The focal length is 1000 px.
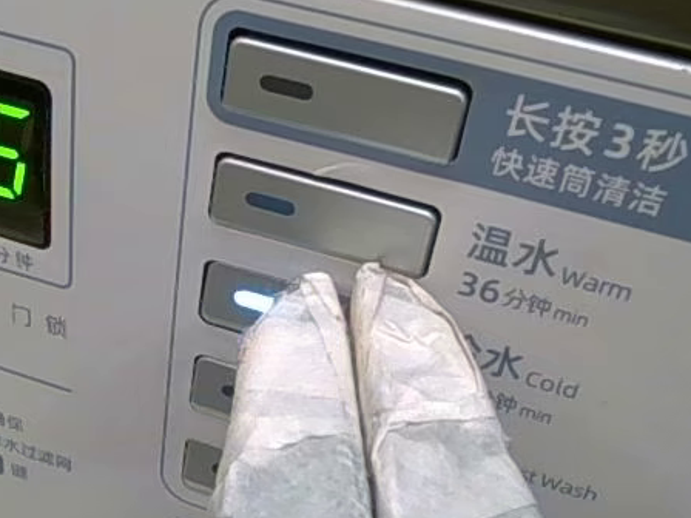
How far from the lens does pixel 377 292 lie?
0.128 meters

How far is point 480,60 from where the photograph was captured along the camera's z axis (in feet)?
0.392

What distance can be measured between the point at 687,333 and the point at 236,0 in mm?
69

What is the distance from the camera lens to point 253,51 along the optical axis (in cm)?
12.6

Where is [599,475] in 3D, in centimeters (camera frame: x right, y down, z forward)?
(3.5, 3.0, 14.1)

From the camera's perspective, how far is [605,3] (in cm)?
11.4

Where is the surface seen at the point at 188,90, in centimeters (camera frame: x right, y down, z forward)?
(-2.1, -2.2, 13.0)

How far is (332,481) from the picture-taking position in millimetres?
94

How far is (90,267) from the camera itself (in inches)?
5.79

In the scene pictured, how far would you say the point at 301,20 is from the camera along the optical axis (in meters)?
0.123

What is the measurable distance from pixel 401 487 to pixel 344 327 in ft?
0.111

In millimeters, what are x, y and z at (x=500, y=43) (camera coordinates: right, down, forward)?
(17, -24, 118)

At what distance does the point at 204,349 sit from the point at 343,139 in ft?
0.134

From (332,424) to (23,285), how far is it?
7.1 centimetres

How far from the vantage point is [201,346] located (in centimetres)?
14.9

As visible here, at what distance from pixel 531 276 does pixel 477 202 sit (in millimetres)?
12

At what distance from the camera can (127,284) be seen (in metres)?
0.147

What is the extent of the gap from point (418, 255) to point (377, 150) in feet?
0.049
